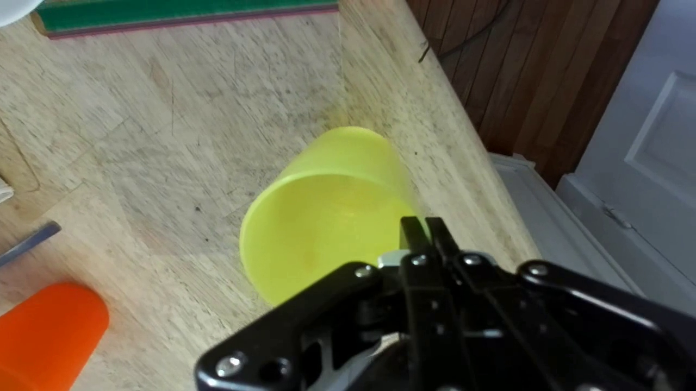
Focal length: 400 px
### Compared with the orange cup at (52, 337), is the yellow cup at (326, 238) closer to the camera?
yes

